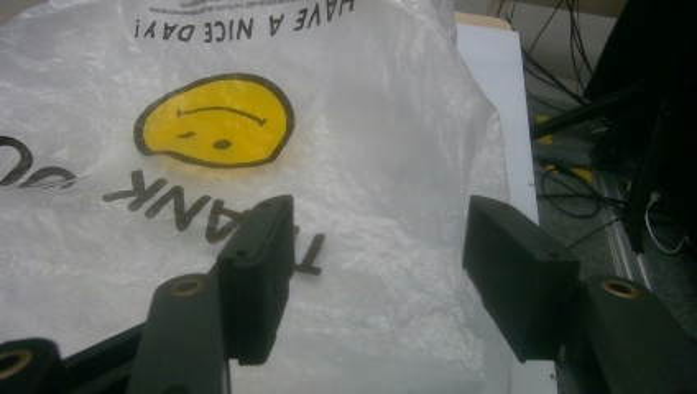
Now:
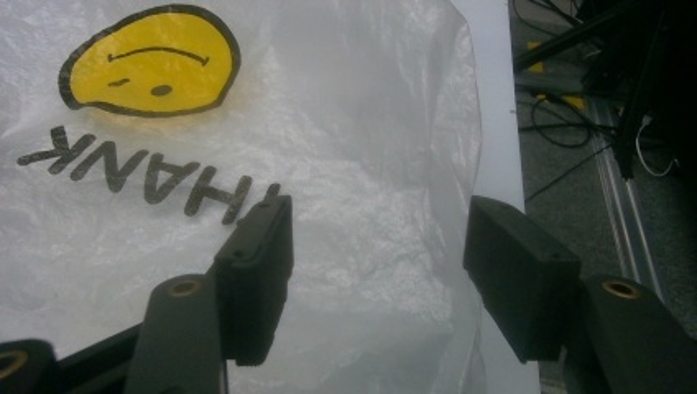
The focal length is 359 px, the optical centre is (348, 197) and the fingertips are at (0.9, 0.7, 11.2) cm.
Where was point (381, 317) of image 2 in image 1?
[418, 362]
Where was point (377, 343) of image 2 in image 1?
[414, 388]
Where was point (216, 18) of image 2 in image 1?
[275, 87]
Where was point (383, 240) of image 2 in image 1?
[419, 292]
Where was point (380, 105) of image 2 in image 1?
[417, 172]
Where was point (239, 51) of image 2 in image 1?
[293, 116]
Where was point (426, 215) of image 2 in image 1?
[458, 272]
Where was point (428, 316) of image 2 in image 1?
[461, 364]
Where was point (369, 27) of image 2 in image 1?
[414, 108]
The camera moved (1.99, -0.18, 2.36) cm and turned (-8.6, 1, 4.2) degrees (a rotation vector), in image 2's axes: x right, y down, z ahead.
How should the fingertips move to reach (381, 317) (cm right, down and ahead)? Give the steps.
Same point in image 1: (418, 362)
Lens distortion: small
Without the rotation = (418, 362) rotated by (8.6, -1, -4.2) degrees = (417, 295)
Parallax in x = 417 - 381 = 36 px
Pixels from centre = 417 - 348 = 69 px
Depth = (focal length * move right - pixels from centre * move ahead) / parallax = (359 * 1.99 - 69 * 2.36) / 36 = (714.41 - 162.84) / 36 = 551.57 / 36 = 15.3 cm
Right of the camera = (x - centre x) * depth / focal length = (381 - 348) * 15.3 / 359 = 1.4 cm
Down from the camera = (y - centre y) * depth / focal length = (317 - 197) * 15.3 / 359 = 5.1 cm
Offset = (right, down, depth) - fingertips = (1.4, 5.1, 15.3) - (0.9, 0.7, 11.2) = (0.5, 4.4, 4.1) cm
Between the fingers? no
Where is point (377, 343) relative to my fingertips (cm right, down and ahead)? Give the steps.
Same point in image 1: (414, 388)
Lens distortion: small
Without the rotation = (414, 388) rotated by (8.6, -1, -4.2) degrees = (415, 318)
Parallax in x = 415 - 377 = 38 px
Pixels from centre = 415 - 348 = 67 px
Depth = (focal length * move right - pixels from centre * move ahead) / parallax = (359 * 1.99 - 67 * 2.36) / 38 = (714.41 - 158.12) / 38 = 556.29 / 38 = 14.6 cm
Right of the camera = (x - centre x) * depth / focal length = (377 - 348) * 14.6 / 359 = 1.2 cm
Down from the camera = (y - centre y) * depth / focal length = (343 - 197) * 14.6 / 359 = 5.9 cm
Offset = (right, down, depth) - fingertips = (1.2, 5.9, 14.6) - (0.9, 0.7, 11.2) = (0.3, 5.2, 3.4) cm
Between the fingers? no
